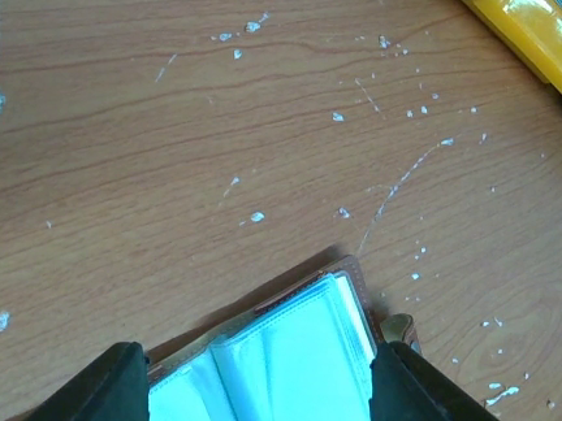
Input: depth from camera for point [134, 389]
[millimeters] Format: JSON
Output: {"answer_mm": 92}
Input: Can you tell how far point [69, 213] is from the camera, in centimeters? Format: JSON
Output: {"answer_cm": 17.4}
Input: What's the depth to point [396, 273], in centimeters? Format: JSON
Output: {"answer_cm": 26.2}
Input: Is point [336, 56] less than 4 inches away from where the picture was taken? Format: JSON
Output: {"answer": false}
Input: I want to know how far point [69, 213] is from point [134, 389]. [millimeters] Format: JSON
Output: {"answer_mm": 100}
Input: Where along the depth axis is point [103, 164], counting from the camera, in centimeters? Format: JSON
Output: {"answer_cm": 18.2}
